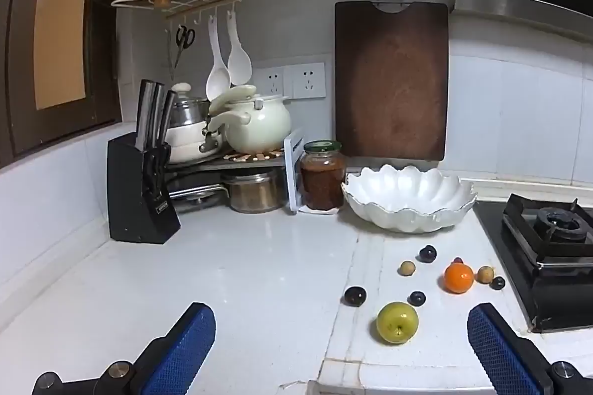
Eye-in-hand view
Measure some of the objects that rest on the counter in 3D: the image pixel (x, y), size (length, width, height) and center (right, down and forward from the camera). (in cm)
- green apple: [397, 322]; [4.6, 2.7, 4.4]; [10.9, 14.6, 30.7] cm

